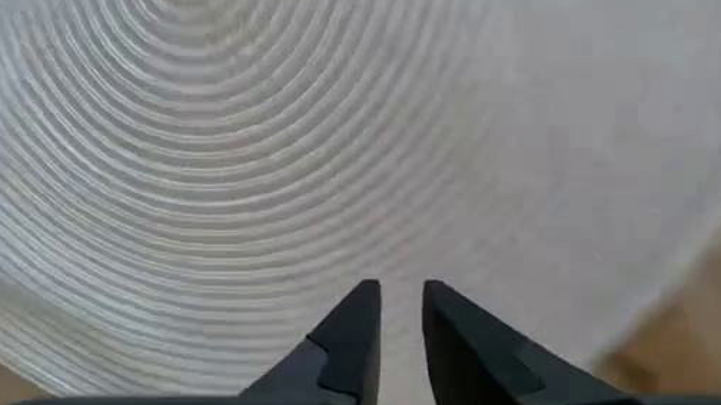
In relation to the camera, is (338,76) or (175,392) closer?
(338,76)

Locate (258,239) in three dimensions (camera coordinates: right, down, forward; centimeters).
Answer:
(-3.7, 1.4, 17.0)

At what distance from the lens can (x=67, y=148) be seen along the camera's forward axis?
179 millimetres

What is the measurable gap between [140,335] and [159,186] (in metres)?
0.063

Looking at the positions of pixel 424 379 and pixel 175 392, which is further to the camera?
pixel 175 392

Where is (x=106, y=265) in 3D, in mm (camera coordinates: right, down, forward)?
(-102, 25, 184)

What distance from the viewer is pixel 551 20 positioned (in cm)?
14.0

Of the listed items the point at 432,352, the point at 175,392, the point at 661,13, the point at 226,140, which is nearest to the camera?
the point at 432,352

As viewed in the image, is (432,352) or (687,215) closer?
(432,352)

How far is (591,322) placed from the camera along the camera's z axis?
0.500 ft

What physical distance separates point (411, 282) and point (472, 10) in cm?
9.0

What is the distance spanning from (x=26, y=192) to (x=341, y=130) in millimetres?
132

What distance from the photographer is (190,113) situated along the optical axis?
0.549 feet

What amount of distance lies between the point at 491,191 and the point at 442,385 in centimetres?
8.0

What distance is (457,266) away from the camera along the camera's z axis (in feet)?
0.517

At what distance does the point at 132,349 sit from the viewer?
189 mm

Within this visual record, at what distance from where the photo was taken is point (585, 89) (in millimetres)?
141

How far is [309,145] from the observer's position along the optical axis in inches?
6.33

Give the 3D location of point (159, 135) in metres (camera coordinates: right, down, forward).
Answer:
(-0.074, -0.024, 0.171)

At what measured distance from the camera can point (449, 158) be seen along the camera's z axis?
153mm

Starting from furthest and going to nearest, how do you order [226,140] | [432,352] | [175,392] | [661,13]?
[175,392]
[226,140]
[661,13]
[432,352]

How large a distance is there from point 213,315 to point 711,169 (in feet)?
0.577
